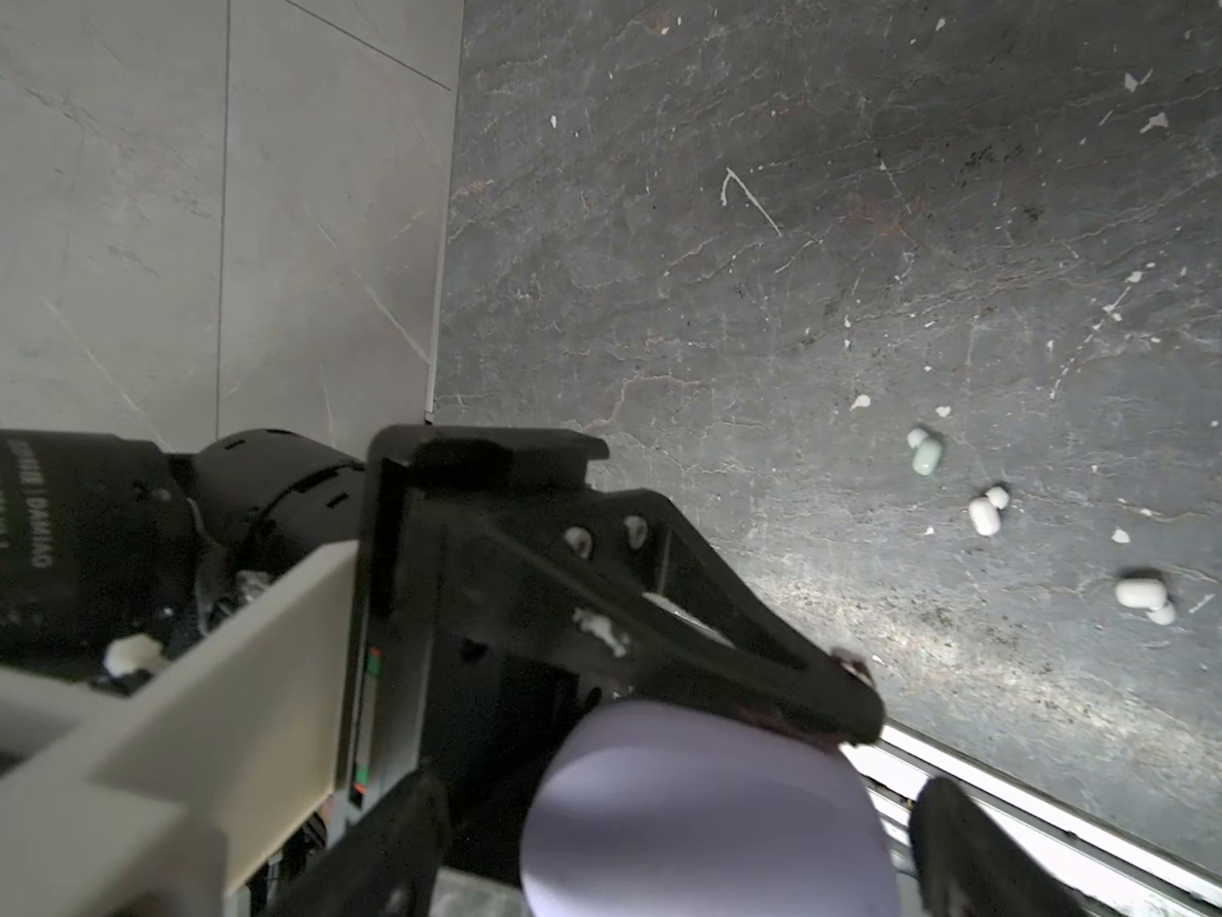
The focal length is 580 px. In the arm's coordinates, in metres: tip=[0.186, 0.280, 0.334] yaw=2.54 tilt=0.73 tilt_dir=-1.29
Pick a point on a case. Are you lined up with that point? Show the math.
Case: pixel (708, 839)
Spot straight below the gripper: (674, 803)
Error right in the image ≈ 0.008 m
Error up in the image ≈ -0.002 m
Image right, in the arm's axes = (cos(yaw), sin(yaw)) = (cos(2.54), sin(2.54)) = (-0.824, 0.566)
Image up, in the arm's axes = (-sin(yaw), cos(yaw)) = (-0.566, -0.824)
Move = error right × image right + error up × image up = 0.008 × (-0.824, 0.566) + (-0.002) × (-0.566, -0.824) = (-0.005, 0.006) m
Target = tip + move = (0.186, 0.280) + (-0.005, 0.006) = (0.181, 0.286) m
Distance to move = √((-0.005)² + 0.006²) = 0.008 m
Lined up (within 0.02 m)? 0.008 < 0.02, so yes
